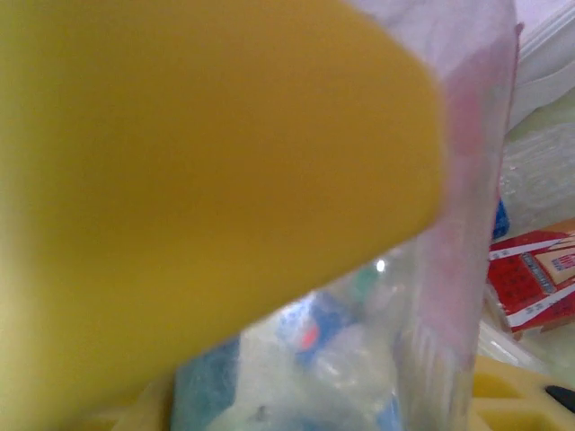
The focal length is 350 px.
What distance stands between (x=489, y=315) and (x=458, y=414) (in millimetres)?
196

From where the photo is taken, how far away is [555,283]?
206mm

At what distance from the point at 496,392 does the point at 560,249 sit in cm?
19.2

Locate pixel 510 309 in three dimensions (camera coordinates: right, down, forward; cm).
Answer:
(13.4, 5.7, 21.0)

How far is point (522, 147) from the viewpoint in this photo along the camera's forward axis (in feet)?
0.833

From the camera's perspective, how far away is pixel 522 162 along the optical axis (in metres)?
0.250

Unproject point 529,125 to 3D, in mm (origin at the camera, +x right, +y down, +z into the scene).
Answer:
(217, -82, 314)

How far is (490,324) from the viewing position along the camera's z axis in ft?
0.704

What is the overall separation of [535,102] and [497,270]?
0.171m

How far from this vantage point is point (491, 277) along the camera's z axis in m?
0.223

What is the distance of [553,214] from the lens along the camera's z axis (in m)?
0.246

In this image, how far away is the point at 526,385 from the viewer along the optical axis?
0.063 metres

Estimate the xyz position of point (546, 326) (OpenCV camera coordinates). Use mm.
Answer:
(161, 69, 217)

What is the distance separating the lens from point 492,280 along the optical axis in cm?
22.2

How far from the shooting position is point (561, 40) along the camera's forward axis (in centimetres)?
26.7

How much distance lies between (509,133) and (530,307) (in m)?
0.177

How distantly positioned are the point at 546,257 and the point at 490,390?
18.7 centimetres

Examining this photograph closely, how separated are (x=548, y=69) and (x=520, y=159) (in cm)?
9.3
